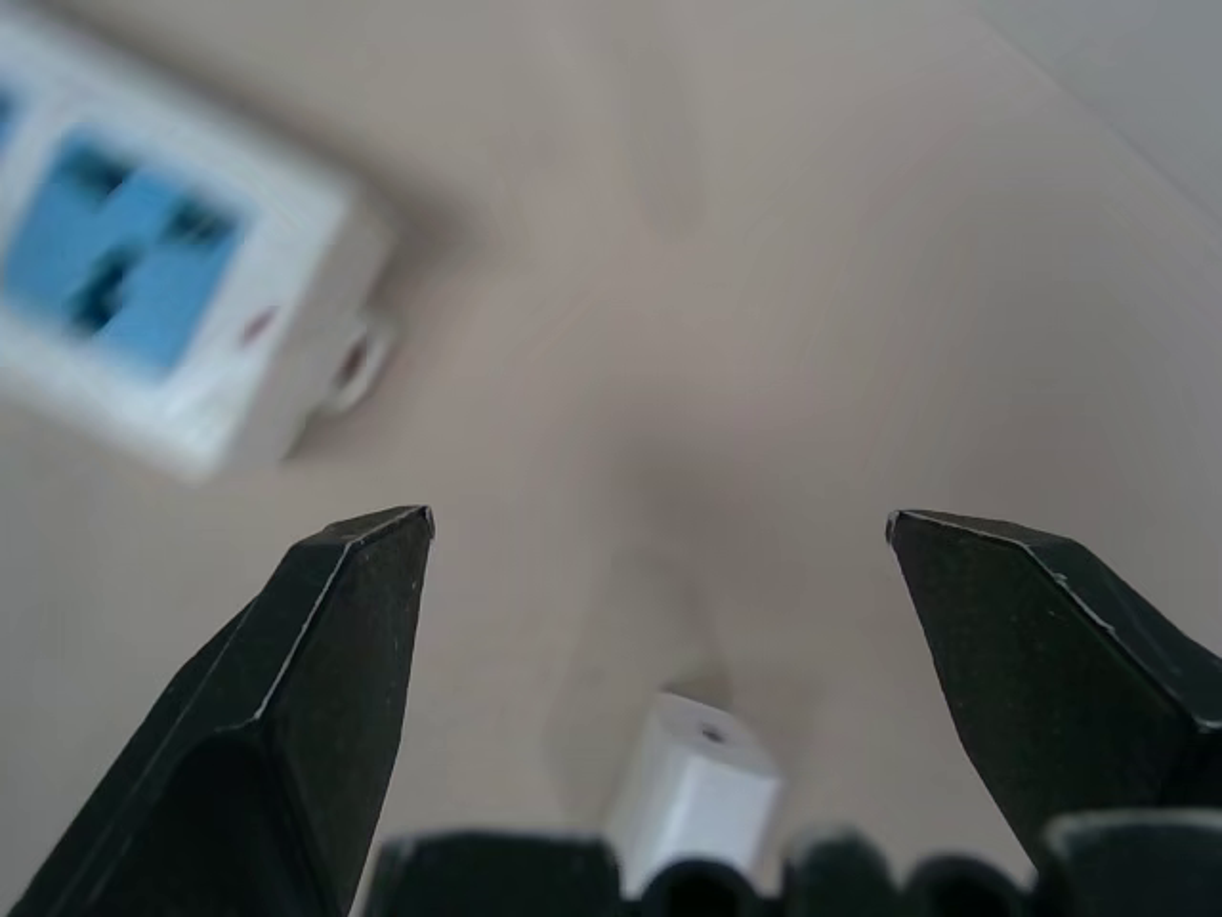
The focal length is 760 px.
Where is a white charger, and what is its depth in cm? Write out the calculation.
Pixel: (697, 795)
Endpoints: (623, 783), (763, 835)
Size in the image = sqrt((763 - 623)**2 + (835 - 783)**2) = 149 px
Physical size ~ 3.3 cm
Distance from the camera = focal length * physical size / size in the image = 760 * 3.3 / 149 = 16.8 cm
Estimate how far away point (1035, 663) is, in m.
0.07
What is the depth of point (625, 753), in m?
0.18
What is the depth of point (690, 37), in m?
0.18
